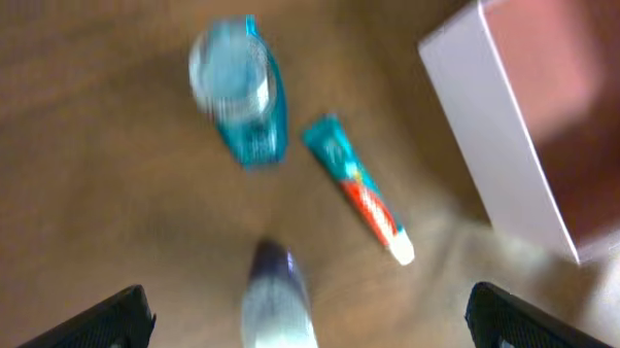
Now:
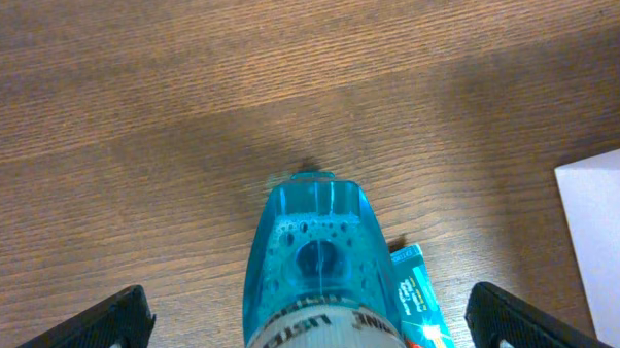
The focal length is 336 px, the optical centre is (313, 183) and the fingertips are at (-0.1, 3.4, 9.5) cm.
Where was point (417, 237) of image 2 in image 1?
[333, 109]
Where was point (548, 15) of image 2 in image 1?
out of view
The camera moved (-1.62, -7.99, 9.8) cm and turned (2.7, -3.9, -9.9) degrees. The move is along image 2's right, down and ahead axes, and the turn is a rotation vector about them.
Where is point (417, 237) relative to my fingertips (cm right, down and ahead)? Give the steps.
Same point in image 1: (333, 109)
Lens distortion: small
Without the rotation = (333, 109) rotated by (-2.7, 3.9, 9.9) degrees = (367, 131)
Disparity in y = 131 - 237 = -106 px
Pixels from centre = 131 - 183 = -52 px
Depth = (focal length × move down - pixels from centre × move ahead) / disparity = (336 × (-7.99) - (-52) × 9.8) / (-106) = (-2684.64 - (-509.6)) / (-106) = -2175.04 / (-106) = 20.5 cm
Right of the camera = (x - centre x) × depth / focal length = (417 - 313) × 20.5 / 336 = 6.3 cm
Down from the camera = (y - centre y) × depth / focal length = (237 - 183) × 20.5 / 336 = 3.3 cm
Offset = (right, down, depth) - fingertips = (6.3, 3.3, 20.5) - (-0.1, 3.4, 9.5) = (6.4, -0.1, 11.0) cm
Between the fingers? no
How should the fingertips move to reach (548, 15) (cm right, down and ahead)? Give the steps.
Same point in image 1: out of view, so can't triangulate
Estimated depth ≈ 20.3 cm
Right of the camera ≈ 14.5 cm
Down from the camera ≈ -10.3 cm
Offset = (right, down, depth) - fingertips = (14.5, -10.3, 20.3) - (-0.1, 3.4, 9.5) = (14.6, -13.7, 10.8) cm
Between the fingers? no
